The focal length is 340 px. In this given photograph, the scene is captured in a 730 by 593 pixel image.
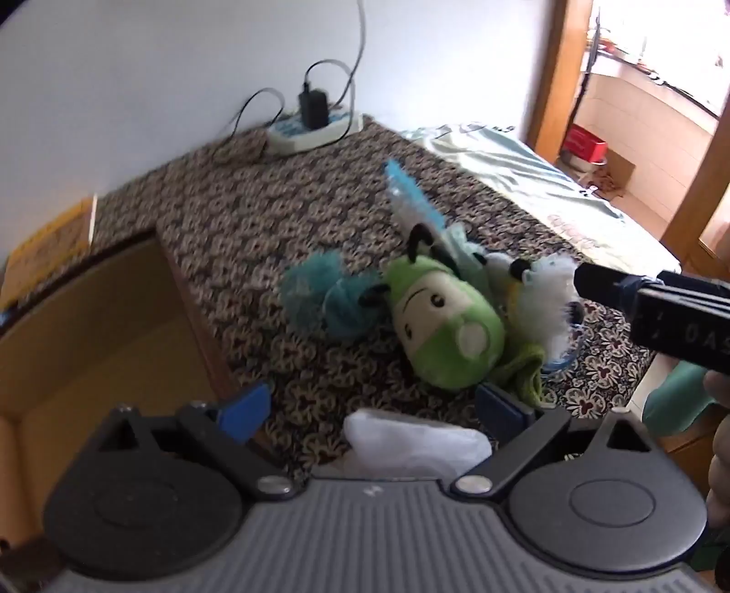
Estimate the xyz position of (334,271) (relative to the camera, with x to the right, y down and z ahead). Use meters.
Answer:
(-0.036, -0.028, 0.289)

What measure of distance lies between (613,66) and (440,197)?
219.0 centimetres

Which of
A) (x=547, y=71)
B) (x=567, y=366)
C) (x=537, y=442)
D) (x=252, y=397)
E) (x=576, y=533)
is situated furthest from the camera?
(x=547, y=71)

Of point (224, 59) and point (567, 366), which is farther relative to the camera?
point (224, 59)

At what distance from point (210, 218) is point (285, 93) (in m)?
0.393

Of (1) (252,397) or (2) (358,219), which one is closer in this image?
(1) (252,397)

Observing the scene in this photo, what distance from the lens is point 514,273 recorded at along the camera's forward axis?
25.3 centimetres

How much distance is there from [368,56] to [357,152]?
37.8cm

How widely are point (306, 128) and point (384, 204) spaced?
235mm

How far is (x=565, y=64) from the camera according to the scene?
1.017 m

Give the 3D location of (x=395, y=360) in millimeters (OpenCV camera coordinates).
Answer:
(16, 47, 276)

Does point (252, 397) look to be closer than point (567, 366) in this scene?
Yes

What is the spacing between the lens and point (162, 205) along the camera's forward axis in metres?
0.472

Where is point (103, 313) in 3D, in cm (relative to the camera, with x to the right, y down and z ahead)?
(-25.8, 1.0, 24.4)

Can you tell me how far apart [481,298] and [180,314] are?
0.920 ft

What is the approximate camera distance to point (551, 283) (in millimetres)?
226

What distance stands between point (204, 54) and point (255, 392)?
67.3cm

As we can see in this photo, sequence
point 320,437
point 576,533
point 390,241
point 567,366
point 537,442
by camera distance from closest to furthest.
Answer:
1. point 576,533
2. point 537,442
3. point 320,437
4. point 567,366
5. point 390,241

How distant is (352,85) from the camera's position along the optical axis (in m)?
0.701

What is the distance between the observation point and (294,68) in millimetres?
591

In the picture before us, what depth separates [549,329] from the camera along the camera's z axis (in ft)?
0.753

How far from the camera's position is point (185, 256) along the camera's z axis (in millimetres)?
377

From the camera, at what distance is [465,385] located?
9.02 inches
